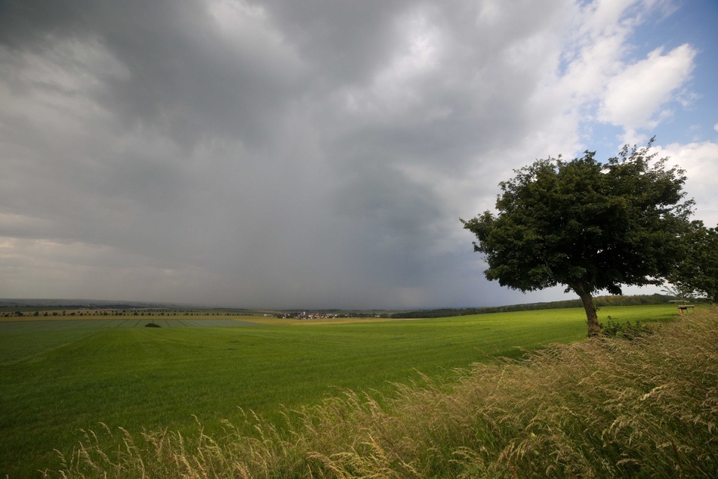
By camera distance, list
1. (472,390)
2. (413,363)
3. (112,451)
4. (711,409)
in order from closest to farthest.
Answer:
(711,409), (472,390), (112,451), (413,363)

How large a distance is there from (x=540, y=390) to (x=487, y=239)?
12.8 meters

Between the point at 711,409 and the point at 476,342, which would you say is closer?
the point at 711,409

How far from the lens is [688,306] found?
28812 millimetres

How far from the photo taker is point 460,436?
553 cm

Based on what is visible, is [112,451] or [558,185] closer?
[112,451]

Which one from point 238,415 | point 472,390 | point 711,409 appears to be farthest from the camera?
point 238,415

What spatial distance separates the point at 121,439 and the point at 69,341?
189 feet

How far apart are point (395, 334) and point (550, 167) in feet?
141

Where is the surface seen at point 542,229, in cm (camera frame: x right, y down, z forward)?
(1029, -57, 1616)

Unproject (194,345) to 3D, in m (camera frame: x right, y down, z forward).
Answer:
(-25.04, 16.14, 43.81)

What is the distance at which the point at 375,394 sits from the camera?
14062 millimetres

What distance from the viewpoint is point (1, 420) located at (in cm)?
1292

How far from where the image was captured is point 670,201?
18594mm

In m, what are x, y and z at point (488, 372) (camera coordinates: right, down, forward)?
(4.13, 4.21, 9.15)

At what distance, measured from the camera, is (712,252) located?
2239 cm

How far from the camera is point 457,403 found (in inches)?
245

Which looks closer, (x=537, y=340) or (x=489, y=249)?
(x=489, y=249)

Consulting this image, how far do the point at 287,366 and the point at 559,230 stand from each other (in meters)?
22.5

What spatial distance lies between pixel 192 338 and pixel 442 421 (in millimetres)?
61914

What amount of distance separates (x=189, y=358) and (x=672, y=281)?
42577mm

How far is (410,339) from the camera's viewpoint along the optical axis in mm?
42875

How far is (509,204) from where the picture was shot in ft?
63.2
